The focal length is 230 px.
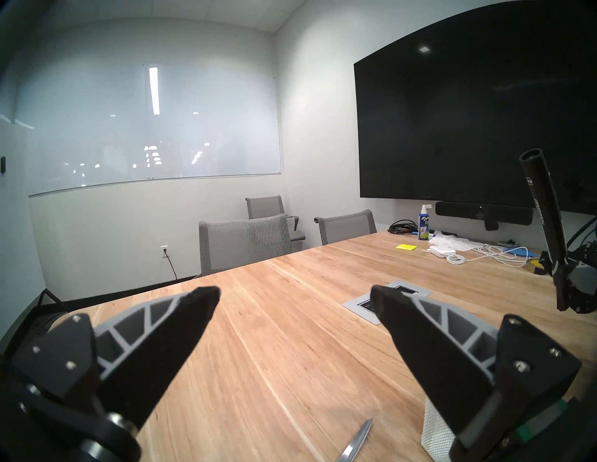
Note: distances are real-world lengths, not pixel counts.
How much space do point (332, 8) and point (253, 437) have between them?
260.1cm

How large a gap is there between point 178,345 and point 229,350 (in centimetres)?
42.7

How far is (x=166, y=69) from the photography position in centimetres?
202.7

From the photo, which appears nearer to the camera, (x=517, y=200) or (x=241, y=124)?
(x=517, y=200)

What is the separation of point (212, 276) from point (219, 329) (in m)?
0.362

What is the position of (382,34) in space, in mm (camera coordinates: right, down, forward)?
(577, -1320, 1311)

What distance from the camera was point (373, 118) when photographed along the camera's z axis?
141.5 cm

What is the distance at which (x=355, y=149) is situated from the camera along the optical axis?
1738 millimetres

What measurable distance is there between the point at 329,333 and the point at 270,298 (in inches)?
8.90

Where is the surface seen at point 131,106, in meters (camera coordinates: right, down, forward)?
(-1.626, -1.215, 1.926)

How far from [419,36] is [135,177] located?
2540 mm

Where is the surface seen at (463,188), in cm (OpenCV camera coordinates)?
(81.7, -20.3, 102.3)

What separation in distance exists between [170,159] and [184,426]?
2453 mm

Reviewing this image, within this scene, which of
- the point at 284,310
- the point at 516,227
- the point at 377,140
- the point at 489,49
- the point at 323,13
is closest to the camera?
the point at 284,310

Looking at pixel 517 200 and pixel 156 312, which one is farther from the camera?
pixel 517 200

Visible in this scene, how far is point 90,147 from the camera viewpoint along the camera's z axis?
1.797 metres

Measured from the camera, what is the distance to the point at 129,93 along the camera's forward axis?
1.893 metres

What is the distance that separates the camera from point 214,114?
92.54 inches

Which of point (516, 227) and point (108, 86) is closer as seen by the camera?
point (516, 227)

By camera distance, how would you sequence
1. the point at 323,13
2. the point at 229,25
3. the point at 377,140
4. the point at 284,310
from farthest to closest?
the point at 229,25
the point at 323,13
the point at 377,140
the point at 284,310

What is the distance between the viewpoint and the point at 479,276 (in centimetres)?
68.3

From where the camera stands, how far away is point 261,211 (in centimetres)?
261.4

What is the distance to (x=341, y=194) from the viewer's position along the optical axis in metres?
1.972
